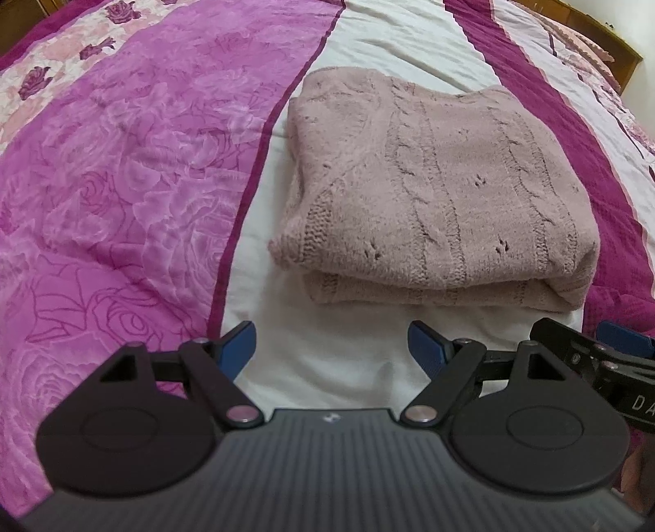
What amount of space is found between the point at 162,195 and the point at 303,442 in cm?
21.2

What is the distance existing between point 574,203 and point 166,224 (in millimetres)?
287

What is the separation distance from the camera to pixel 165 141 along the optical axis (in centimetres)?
23.1

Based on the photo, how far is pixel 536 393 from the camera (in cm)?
5.7

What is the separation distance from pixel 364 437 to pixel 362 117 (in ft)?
0.61

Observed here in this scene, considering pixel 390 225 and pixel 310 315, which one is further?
pixel 310 315

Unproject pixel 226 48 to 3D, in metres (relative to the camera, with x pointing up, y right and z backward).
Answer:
(0.302, -0.157, -0.359)

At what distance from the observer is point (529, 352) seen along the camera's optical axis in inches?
3.03

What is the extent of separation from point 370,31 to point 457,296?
502mm

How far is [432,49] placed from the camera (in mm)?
422

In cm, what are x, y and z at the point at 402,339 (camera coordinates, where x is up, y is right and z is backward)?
(-5.4, 4.4, -18.1)

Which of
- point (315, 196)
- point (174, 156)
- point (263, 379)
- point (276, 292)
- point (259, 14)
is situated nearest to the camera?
point (315, 196)

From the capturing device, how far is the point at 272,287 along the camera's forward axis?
0.19m

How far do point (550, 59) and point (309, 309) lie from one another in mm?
962

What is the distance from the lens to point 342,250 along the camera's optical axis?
0.443 ft

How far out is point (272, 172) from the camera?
22.4cm

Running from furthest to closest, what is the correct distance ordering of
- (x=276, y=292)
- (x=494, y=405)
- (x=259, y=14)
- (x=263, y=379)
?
(x=259, y=14), (x=276, y=292), (x=263, y=379), (x=494, y=405)

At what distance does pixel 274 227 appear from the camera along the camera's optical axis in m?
0.20

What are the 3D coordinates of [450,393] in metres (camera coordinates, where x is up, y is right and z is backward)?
(-0.035, 0.030, -0.066)

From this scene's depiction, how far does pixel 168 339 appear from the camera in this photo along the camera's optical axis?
165 millimetres

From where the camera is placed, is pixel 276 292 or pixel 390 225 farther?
pixel 276 292

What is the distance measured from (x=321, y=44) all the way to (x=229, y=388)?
0.47m

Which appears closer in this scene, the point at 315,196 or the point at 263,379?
the point at 315,196
